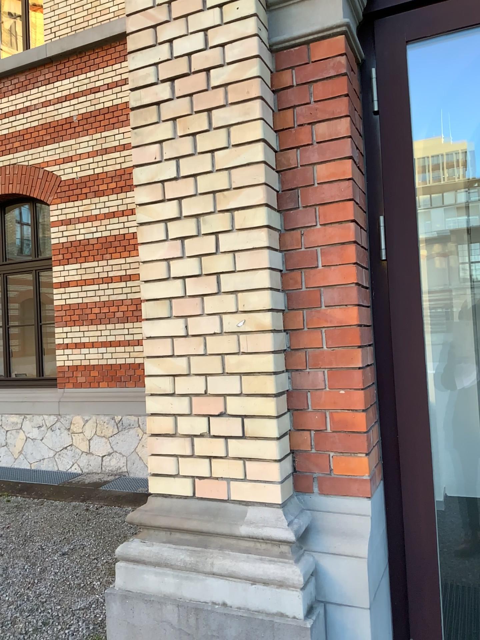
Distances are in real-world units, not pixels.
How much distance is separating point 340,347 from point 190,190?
2.46ft

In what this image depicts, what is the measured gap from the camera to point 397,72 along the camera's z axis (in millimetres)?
1948

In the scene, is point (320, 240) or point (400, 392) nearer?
point (320, 240)

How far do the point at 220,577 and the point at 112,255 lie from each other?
3.88 ft

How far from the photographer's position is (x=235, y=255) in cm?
178

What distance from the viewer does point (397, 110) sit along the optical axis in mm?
1924

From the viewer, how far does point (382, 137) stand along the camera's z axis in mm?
1944

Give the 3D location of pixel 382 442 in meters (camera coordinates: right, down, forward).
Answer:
(0.52, 0.46, 1.90)

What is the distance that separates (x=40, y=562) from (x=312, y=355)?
3131 mm

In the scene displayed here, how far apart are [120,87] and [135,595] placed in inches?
70.9

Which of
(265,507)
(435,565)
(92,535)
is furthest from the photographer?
(92,535)

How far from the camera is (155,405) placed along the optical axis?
190 centimetres

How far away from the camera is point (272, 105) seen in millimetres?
1860

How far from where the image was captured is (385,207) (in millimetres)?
1948

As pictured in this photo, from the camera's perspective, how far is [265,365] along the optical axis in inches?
69.3

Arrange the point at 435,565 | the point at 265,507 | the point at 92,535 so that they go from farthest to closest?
the point at 92,535 → the point at 435,565 → the point at 265,507

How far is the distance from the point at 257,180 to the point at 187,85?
44 centimetres

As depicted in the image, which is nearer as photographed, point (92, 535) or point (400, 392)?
point (400, 392)

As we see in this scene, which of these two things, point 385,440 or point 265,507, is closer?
point 265,507

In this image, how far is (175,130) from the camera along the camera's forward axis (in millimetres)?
1880

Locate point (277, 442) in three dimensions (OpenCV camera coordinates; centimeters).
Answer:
(13, 42, 173)

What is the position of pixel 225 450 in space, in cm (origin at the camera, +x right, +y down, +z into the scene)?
(-5, 46, 179)

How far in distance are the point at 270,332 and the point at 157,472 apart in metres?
0.65
